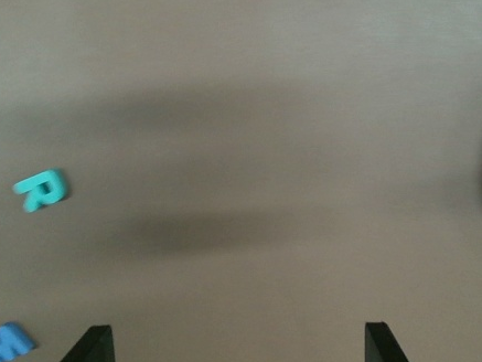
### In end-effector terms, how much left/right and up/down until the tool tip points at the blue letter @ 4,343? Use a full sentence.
For the TCP to aim directly at the blue letter @ 4,343, the required in-plane correction is 21.4 cm to the left and 10.9 cm down.

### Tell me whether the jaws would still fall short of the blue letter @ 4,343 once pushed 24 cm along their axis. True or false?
false

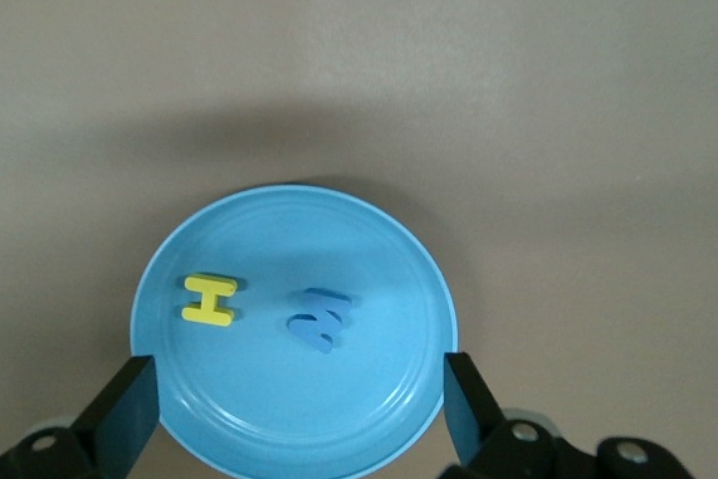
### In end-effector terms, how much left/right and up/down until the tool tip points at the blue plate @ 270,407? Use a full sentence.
For the TCP to aim directly at the blue plate @ 270,407, the required in-plane correction is 2.9 cm to the left and 10.5 cm down.

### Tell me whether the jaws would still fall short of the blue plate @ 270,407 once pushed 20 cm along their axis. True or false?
false

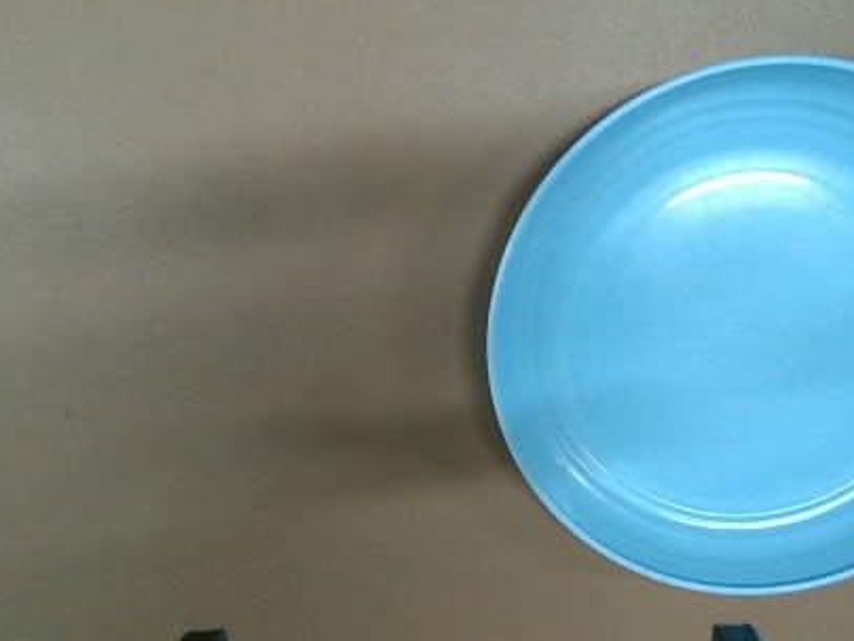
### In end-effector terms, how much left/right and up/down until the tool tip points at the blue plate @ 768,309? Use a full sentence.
For the TCP to aim directly at the blue plate @ 768,309, the required in-plane correction is 10.1 cm to the right and 5.4 cm up.

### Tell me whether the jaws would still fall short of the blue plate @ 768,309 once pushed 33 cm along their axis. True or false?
false

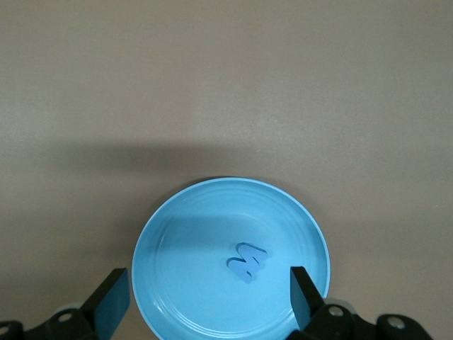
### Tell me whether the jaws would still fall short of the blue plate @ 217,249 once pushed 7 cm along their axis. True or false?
true

